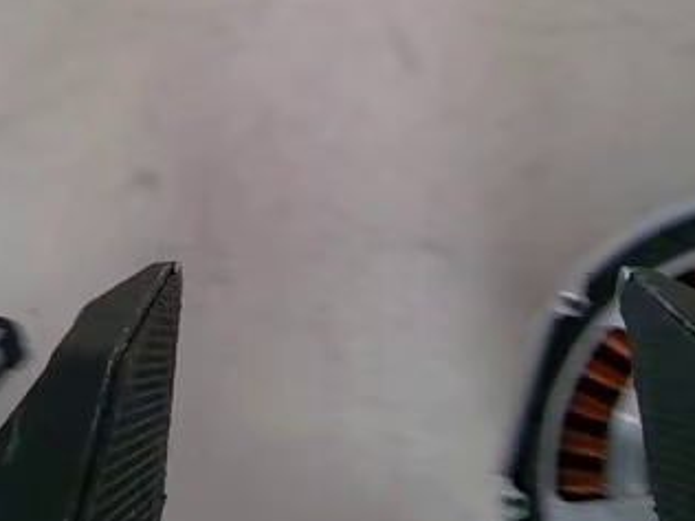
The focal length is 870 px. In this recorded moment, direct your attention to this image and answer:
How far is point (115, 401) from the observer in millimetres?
75

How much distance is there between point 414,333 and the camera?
18.6 cm

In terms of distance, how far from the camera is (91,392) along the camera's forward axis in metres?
0.075

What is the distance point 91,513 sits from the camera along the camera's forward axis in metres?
0.068

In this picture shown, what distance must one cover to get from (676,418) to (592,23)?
0.372ft

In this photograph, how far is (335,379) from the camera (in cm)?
19.1

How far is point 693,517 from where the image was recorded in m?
0.088

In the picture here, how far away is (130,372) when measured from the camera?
0.261 ft

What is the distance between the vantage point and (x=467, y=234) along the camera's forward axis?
18.5 centimetres

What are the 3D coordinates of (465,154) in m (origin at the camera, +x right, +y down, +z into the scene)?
(0.025, -0.023, 0.188)

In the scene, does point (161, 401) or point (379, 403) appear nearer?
point (161, 401)

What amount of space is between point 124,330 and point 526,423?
7.2cm

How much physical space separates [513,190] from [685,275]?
0.190 ft

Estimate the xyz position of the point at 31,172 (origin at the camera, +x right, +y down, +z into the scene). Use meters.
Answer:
(-0.087, -0.024, 0.235)

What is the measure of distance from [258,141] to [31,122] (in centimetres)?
7.4

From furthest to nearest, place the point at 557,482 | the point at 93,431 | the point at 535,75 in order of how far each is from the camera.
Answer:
the point at 535,75, the point at 557,482, the point at 93,431

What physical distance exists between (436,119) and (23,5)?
136 mm

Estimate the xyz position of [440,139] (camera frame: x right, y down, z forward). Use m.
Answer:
(0.020, -0.027, 0.191)

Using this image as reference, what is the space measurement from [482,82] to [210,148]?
6.9cm

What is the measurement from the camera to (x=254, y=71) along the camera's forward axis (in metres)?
0.213

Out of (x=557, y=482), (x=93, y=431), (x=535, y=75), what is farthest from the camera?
(x=535, y=75)

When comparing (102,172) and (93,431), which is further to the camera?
(102,172)

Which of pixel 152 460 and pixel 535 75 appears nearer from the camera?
pixel 152 460
